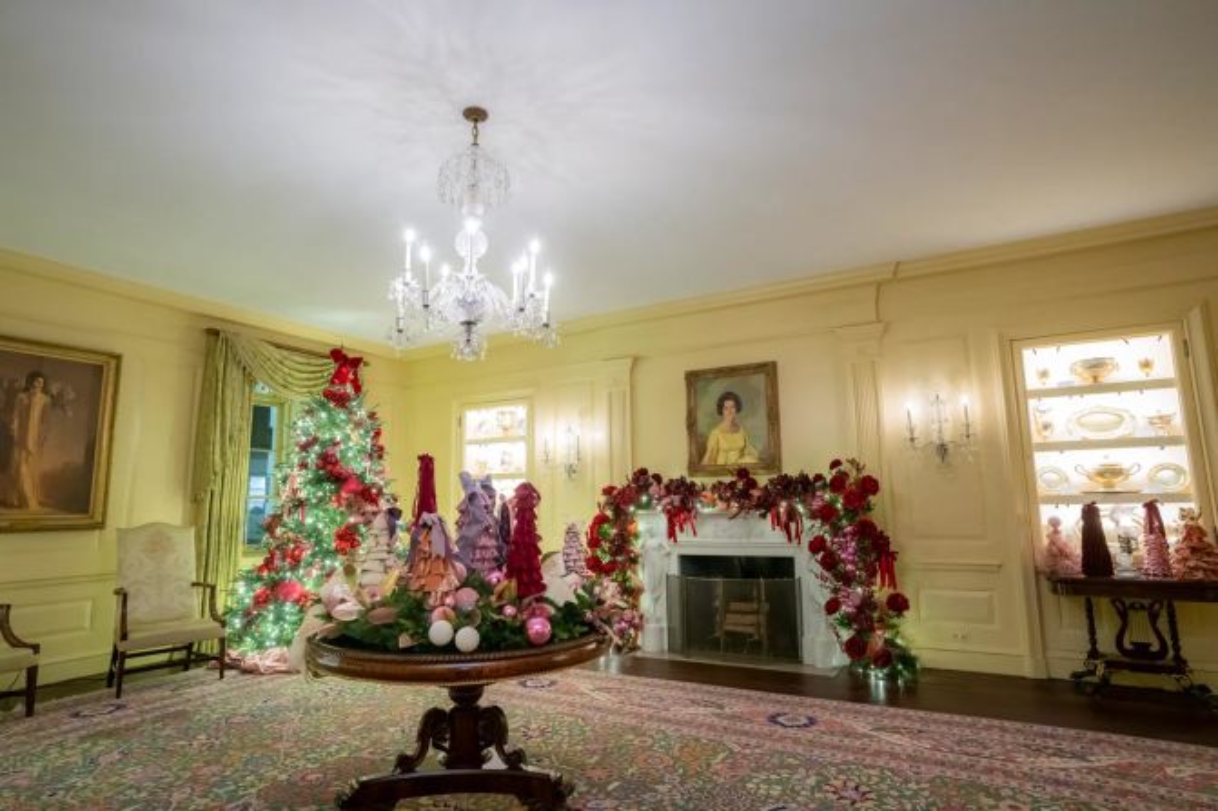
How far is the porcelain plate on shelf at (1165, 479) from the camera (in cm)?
439.8
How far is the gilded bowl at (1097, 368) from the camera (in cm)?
466.0
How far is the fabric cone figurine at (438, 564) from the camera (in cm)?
251.2
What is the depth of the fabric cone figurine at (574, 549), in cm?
288.5
